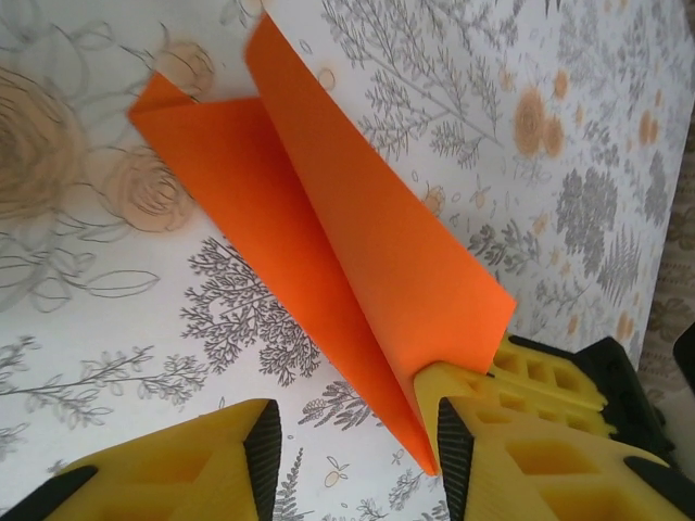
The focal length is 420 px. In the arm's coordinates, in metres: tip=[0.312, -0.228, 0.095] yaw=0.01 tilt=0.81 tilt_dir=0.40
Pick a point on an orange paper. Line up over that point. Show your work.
Orange paper: pixel (365, 268)
Spot straight below the gripper: (201, 332)
Offset right in the picture ~ 0.028 m
Offset up in the picture ~ 0.027 m
Picture right, in the arm's axes = (cos(yaw), sin(yaw)) = (cos(0.01), sin(0.01)) = (1.000, 0.010)
Picture up, in the arm's axes = (-sin(yaw), cos(yaw)) = (-0.010, 1.000)
Move = offset right * picture right + offset up * picture up = 0.028 * (1.000, 0.010) + 0.027 * (-0.010, 1.000) = (0.028, 0.027) m
Target = tip + move = (0.312, -0.228) + (0.028, 0.027) = (0.340, -0.201) m
Length of the move = sqrt(0.028**2 + 0.027**2) = 0.039 m
Already lined up (within 0.02 m)? 0.039 >= 0.02, so no
